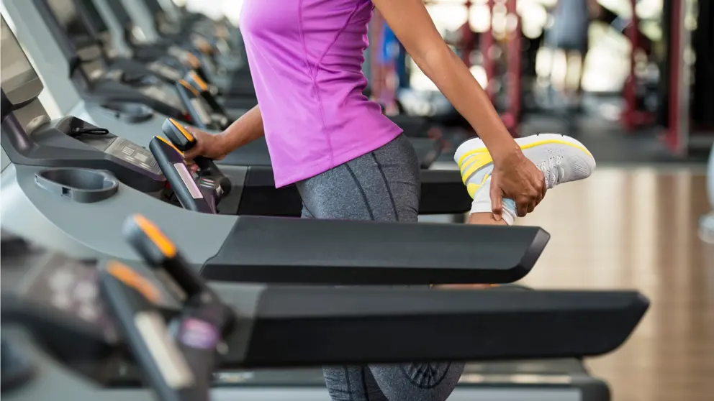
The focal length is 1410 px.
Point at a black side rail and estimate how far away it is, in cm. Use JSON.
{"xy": [420, 312], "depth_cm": 207.4}
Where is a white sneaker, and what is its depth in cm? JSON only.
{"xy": [537, 151], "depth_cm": 264.8}
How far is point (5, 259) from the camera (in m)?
2.07
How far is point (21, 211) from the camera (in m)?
2.62
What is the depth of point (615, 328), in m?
2.09
